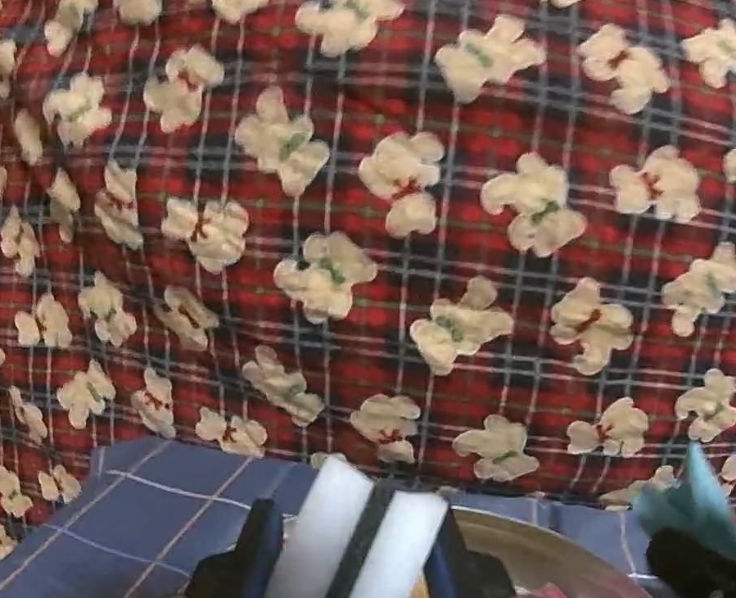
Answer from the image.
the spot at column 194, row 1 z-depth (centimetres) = 35.3
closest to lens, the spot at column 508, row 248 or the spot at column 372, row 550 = spot at column 372, row 550
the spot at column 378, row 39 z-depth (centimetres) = 34.4
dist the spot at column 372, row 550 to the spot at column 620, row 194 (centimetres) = 34.0
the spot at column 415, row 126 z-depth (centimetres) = 35.4
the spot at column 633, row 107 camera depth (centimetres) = 32.3
